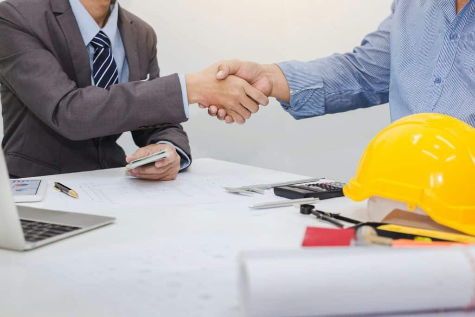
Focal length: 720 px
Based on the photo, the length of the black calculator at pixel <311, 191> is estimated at 13 cm.
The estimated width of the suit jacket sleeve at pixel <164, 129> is 16 cm.
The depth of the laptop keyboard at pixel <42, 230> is 118 cm.
